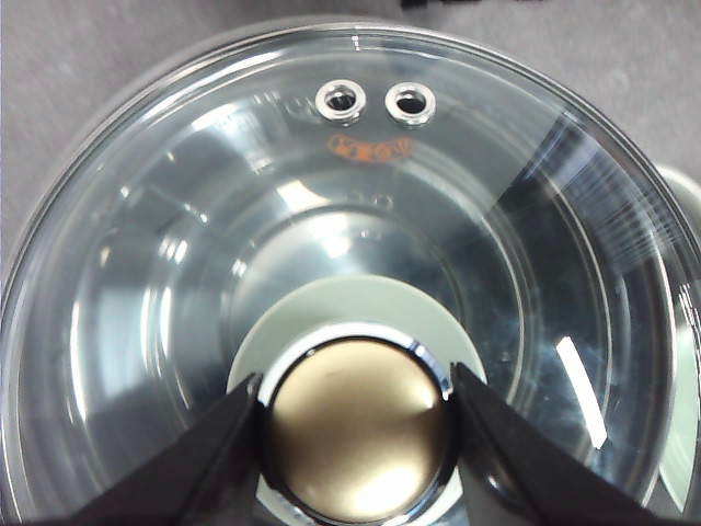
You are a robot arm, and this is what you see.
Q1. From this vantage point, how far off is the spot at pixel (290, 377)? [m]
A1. Approximately 0.095 meters

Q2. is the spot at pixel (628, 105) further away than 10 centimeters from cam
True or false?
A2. True

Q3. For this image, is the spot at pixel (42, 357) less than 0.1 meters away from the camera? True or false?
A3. False

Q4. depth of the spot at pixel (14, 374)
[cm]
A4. Approximately 15.5 centimeters

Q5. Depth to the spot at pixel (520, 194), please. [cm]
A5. Approximately 20.2 centimeters

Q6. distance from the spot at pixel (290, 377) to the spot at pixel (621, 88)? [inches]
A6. Approximately 12.4 inches

